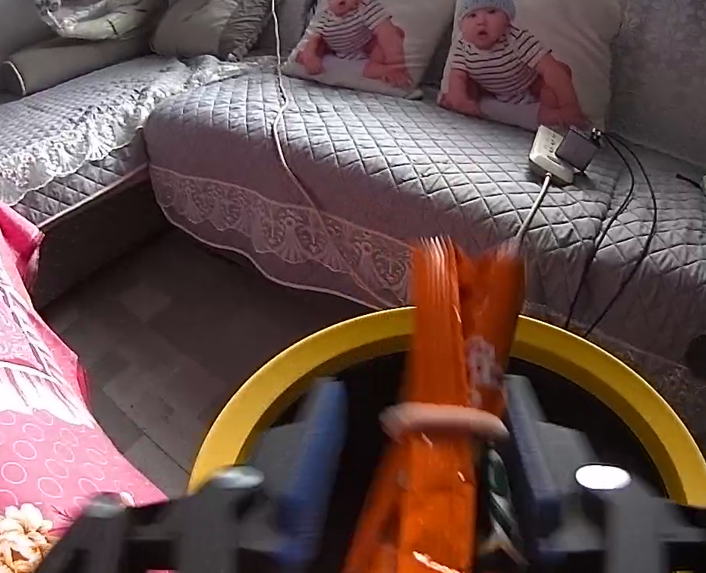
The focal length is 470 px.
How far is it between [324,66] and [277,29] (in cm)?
40.3

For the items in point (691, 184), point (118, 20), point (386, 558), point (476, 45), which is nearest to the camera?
point (386, 558)

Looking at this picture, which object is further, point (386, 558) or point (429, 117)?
point (429, 117)

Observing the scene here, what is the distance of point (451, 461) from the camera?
9.5 centimetres

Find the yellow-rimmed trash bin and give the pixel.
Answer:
(612, 354)

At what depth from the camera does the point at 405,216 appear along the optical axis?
66.6cm

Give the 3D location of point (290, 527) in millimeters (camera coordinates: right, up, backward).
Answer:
(-13, -44, -77)

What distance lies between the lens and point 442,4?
961 mm

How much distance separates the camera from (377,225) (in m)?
0.701

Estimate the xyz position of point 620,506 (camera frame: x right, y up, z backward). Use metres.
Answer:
(0.045, -0.040, -0.066)

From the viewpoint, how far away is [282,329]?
1032 mm

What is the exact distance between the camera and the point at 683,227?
22.60 inches

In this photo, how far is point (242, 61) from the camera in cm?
126.4

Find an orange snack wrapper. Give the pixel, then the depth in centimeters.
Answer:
(445,460), 9.5 centimeters

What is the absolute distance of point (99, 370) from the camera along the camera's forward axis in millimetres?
937

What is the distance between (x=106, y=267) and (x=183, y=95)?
51.7 cm

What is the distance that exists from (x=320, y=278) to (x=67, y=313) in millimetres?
729

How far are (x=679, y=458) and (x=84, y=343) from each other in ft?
3.749

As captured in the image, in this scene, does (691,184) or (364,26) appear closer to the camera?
(691,184)
